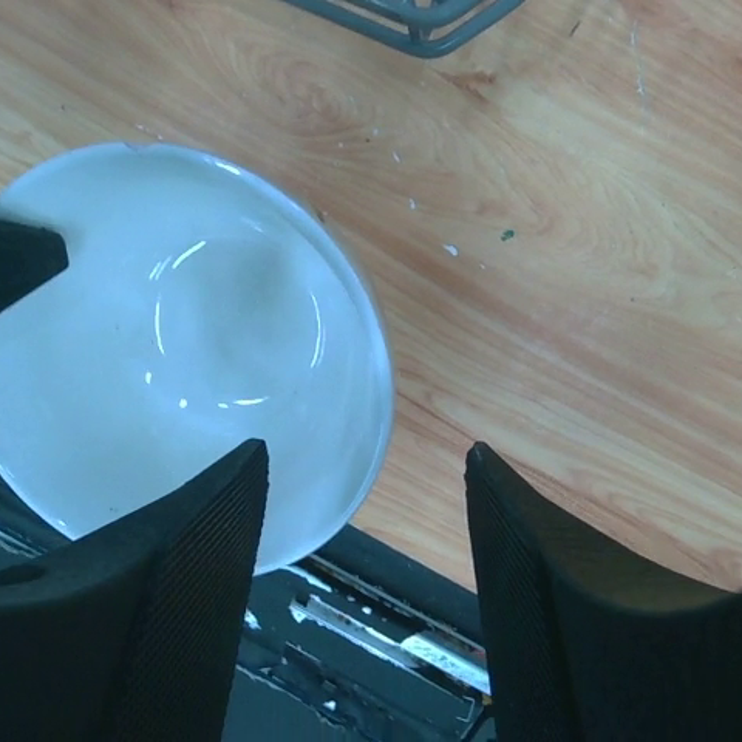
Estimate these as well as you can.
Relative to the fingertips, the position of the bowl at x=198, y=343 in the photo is higher.
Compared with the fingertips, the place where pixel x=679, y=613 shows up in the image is lower.
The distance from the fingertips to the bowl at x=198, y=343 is 85 mm.
